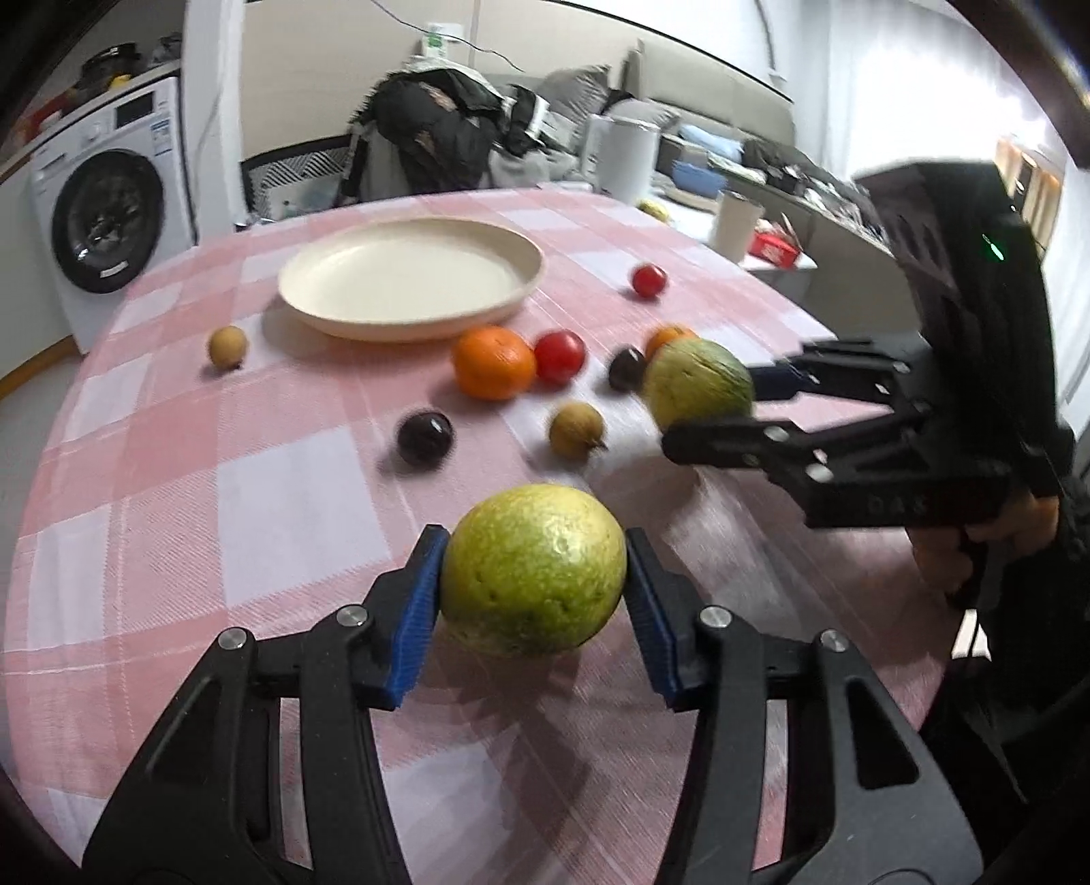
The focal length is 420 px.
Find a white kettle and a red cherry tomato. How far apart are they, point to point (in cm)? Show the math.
White kettle: at (618, 158), depth ≈ 80.6 cm
Red cherry tomato: at (562, 351), depth ≈ 21.5 cm
Difference across the image ≈ 60.4 cm
Depth difference = 80.6 - 21.5 = 59.1 cm
Distance = √(difference across the image² + depth difference²) = √(60.4² + 59.1²) = 84.5 cm
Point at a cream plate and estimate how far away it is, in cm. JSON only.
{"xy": [414, 278], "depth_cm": 30.0}
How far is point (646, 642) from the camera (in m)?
0.083
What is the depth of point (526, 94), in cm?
113.4
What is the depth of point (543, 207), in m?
0.495
